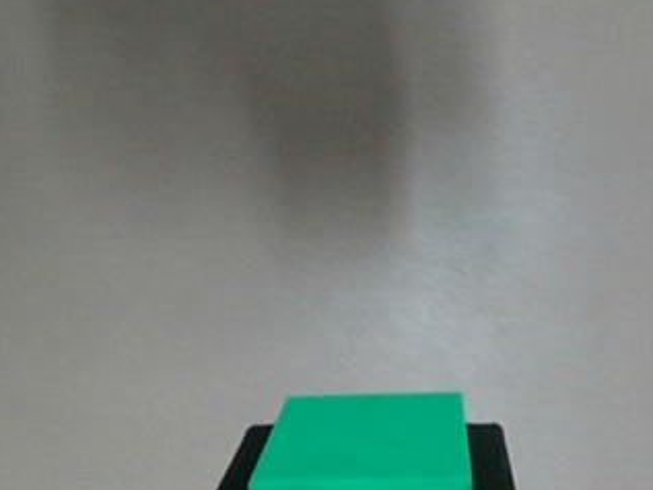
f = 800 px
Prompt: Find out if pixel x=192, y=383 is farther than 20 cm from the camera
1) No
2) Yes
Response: 2

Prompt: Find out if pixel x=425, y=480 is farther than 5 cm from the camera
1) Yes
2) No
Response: 1

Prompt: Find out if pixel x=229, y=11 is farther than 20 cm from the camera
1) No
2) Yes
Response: 2

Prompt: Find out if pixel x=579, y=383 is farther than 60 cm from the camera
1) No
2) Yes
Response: 1

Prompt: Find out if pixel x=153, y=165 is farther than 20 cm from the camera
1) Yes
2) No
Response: 1

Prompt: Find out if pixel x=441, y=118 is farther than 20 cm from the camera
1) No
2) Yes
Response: 2

